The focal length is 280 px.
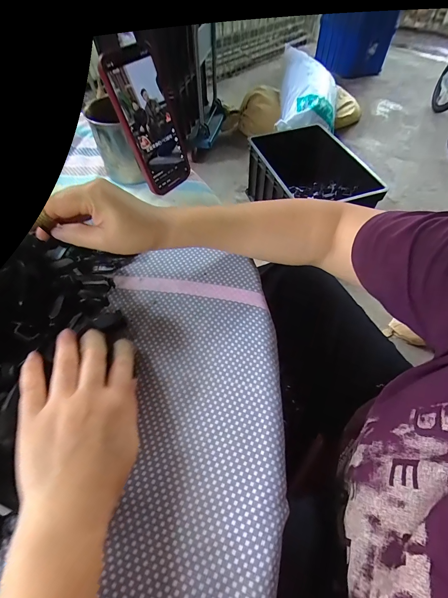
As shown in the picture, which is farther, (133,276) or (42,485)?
(133,276)

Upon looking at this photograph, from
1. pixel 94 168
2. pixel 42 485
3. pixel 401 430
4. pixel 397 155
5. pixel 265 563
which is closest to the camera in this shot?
pixel 42 485

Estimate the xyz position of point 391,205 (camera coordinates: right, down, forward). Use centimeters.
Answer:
(95.3, -53.3, 160.9)

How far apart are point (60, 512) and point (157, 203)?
0.368 metres

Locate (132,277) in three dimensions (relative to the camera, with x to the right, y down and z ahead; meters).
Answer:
(-0.108, -0.025, 0.334)

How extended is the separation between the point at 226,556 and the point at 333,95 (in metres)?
2.677

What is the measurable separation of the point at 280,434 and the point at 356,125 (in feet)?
8.378

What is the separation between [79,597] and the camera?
0.154 meters

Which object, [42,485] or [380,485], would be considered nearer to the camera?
[42,485]

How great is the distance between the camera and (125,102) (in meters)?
0.342

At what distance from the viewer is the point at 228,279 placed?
1.085 ft

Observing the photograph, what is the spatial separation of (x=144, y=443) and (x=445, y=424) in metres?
0.227

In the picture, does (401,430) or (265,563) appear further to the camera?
(401,430)

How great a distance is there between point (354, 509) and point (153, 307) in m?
0.262

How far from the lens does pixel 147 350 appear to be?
0.283 metres

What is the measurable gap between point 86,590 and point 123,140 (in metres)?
0.455

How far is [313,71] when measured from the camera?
6.354ft

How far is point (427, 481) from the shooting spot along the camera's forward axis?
0.196 meters

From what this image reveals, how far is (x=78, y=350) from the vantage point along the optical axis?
0.233 meters

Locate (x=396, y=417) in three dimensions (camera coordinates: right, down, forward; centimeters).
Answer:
(14.5, 10.0, 23.8)

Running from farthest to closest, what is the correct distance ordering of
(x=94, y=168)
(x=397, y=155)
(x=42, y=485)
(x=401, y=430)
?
(x=397, y=155) > (x=94, y=168) > (x=401, y=430) > (x=42, y=485)

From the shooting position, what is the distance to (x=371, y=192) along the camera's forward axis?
3.835 feet

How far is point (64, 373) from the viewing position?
0.213 m
